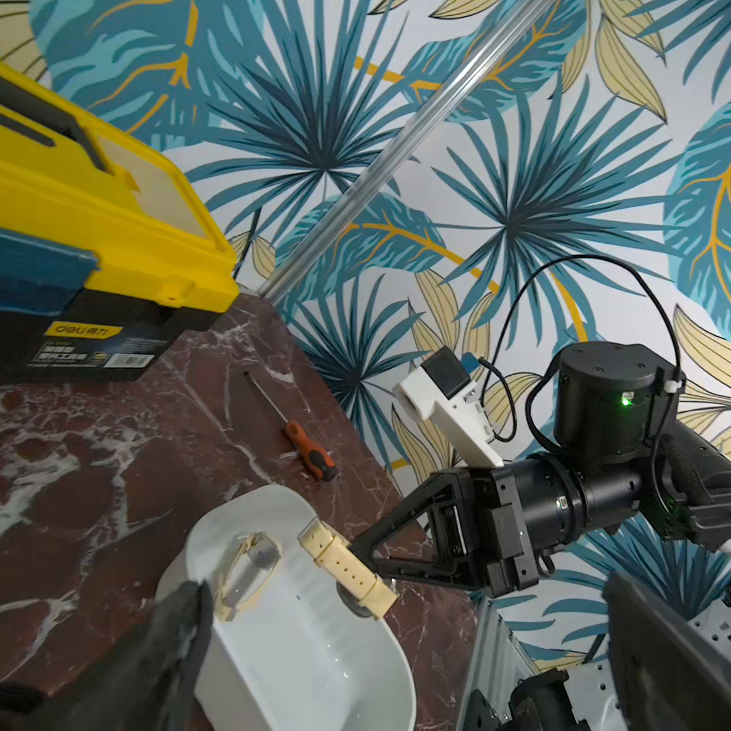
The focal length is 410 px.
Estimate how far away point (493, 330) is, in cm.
77.1
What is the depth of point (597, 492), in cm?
27.4
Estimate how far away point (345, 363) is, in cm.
86.7
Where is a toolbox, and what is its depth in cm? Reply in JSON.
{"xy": [13, 178], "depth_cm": 23.3}
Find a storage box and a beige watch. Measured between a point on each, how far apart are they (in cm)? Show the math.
Storage box: pixel (305, 665), depth ≈ 39.0 cm
Beige watch: pixel (342, 561), depth ≈ 22.7 cm
Offset across the image ≈ 17.7 cm
Depth offset = 39.0 - 22.7 = 16.3 cm
Distance = sqrt(offset across the image^2 + depth offset^2) = sqrt(17.7^2 + 16.3^2) = 24.1 cm
